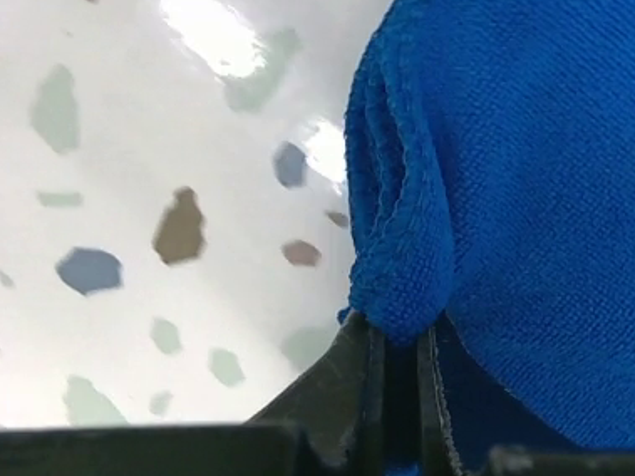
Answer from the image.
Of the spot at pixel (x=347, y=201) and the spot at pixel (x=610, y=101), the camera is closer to the spot at pixel (x=610, y=101).
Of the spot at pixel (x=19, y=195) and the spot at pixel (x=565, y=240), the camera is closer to the spot at pixel (x=565, y=240).
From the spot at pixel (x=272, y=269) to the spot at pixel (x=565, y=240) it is 0.067m.
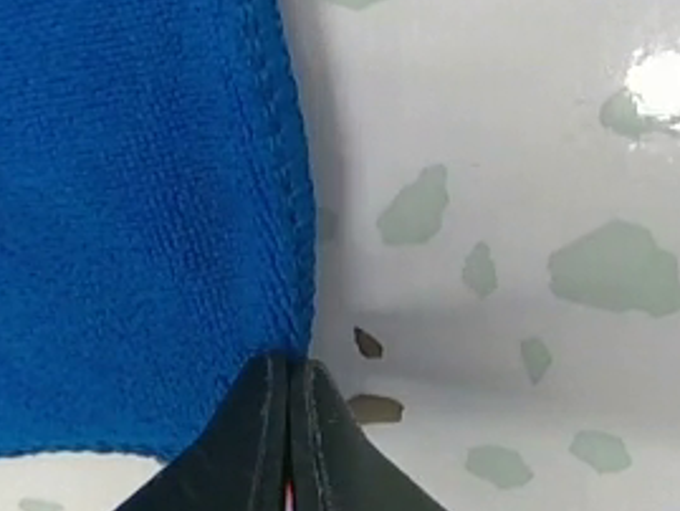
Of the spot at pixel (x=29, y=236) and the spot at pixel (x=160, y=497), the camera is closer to the spot at pixel (x=160, y=497).
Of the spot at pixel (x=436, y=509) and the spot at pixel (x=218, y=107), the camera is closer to the spot at pixel (x=436, y=509).
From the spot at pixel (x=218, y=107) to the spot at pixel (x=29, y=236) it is 0.040m.
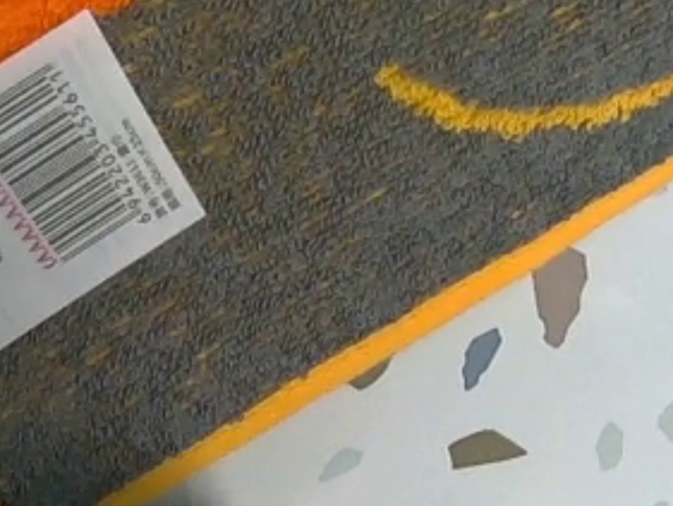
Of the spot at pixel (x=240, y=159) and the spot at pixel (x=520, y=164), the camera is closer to the spot at pixel (x=240, y=159).
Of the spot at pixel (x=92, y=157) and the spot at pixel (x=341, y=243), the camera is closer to the spot at pixel (x=92, y=157).
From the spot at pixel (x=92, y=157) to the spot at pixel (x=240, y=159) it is 0.021m.
